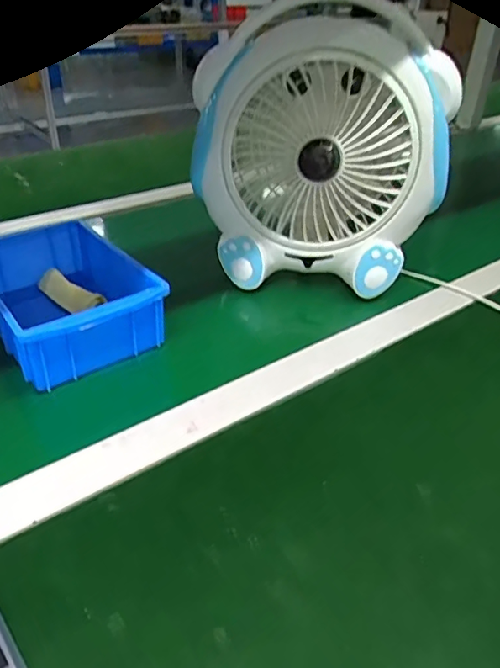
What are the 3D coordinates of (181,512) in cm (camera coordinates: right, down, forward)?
(-4.5, 11.6, 35.7)

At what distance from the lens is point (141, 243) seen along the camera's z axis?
74.5 cm

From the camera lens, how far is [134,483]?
37.7 centimetres

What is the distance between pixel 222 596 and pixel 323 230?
38.4 cm

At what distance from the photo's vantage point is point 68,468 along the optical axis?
0.38 metres

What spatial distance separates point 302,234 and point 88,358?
0.863 feet

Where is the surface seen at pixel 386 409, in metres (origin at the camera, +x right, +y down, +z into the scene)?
(0.117, 0.064, 0.470)

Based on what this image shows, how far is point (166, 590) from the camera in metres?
0.31

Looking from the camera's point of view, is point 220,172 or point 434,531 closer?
point 434,531

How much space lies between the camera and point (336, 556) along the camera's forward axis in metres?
0.34

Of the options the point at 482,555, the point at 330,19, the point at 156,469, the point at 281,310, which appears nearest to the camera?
the point at 482,555

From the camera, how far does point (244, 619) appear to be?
0.30 m

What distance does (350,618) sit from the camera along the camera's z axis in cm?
31.1

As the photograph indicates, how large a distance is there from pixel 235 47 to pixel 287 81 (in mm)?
61

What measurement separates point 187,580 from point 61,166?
2.799 ft

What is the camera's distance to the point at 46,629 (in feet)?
0.94

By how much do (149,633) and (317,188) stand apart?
1.354ft

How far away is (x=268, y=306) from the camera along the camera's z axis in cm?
63.8

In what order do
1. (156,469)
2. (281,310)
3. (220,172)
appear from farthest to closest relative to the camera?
1. (281,310)
2. (220,172)
3. (156,469)

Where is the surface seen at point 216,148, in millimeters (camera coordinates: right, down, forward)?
(-34, -189, 549)

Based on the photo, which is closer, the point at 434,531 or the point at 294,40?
the point at 434,531

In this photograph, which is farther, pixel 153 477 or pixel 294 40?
pixel 294 40

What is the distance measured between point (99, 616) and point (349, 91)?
0.47 m
